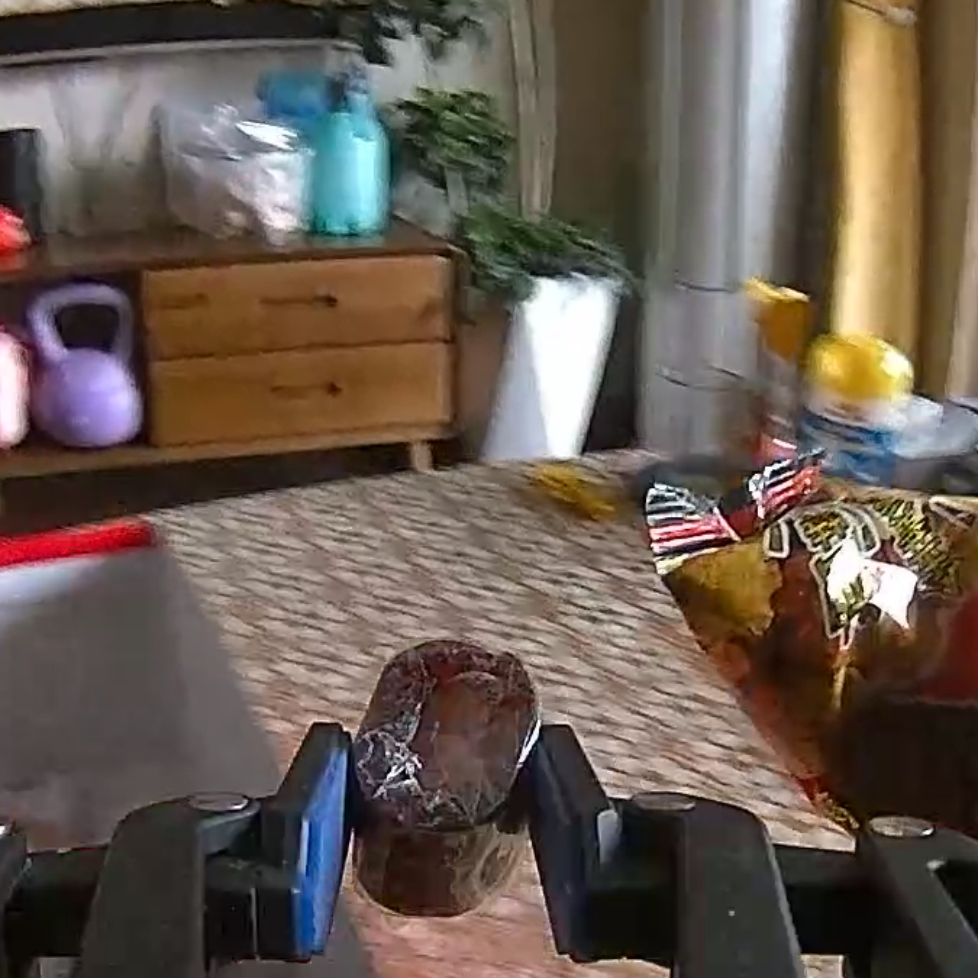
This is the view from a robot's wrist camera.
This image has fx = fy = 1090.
### Can the hand, opened 4.4 centimetres, get around the dark snack seen at (446, 732)? (yes/no)
Yes.

### Along whichever side is longest, how long is the purple kettlebell?
26.1 centimetres.

### Estimate the distance between the camera and the dark snack seen at (446, 732).
12.8 centimetres.

### What is the depth value of the purple kettlebell?
164.0 centimetres.

### Can you estimate how long the dark snack seen at (446, 732) is?
3.5 centimetres.

